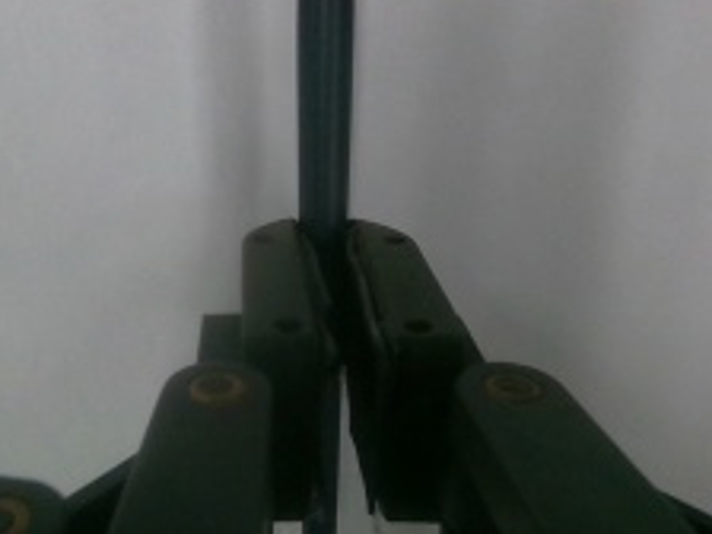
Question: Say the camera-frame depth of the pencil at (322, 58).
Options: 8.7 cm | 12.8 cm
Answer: 8.7 cm

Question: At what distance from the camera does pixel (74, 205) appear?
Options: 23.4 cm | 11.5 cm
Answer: 11.5 cm

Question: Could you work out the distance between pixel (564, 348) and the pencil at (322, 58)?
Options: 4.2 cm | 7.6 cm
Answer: 7.6 cm

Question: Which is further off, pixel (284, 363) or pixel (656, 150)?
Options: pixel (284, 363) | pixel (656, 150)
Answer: pixel (656, 150)

